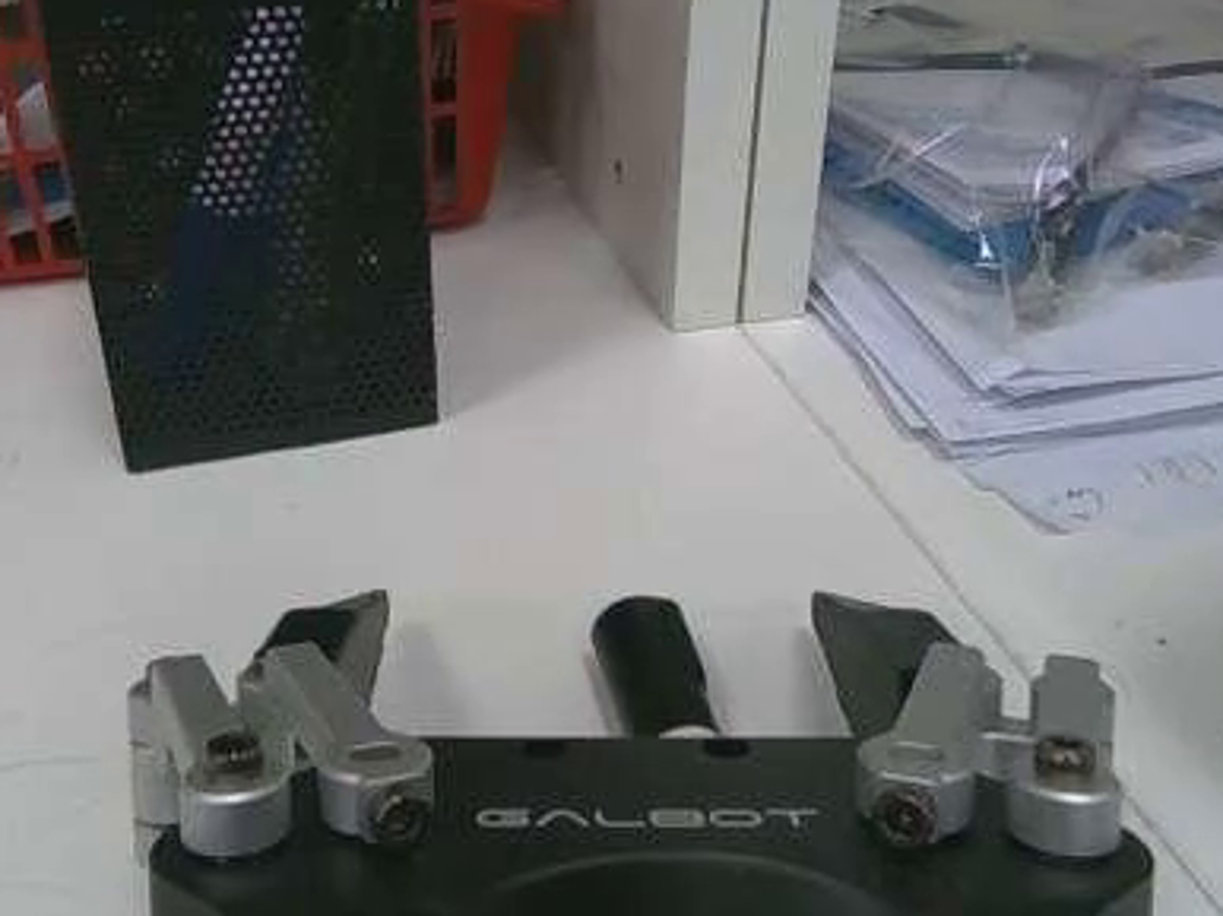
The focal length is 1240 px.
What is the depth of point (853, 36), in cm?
41.9
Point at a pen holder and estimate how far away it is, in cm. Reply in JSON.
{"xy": [236, 96], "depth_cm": 24.0}
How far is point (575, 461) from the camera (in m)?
0.278
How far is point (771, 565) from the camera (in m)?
0.245
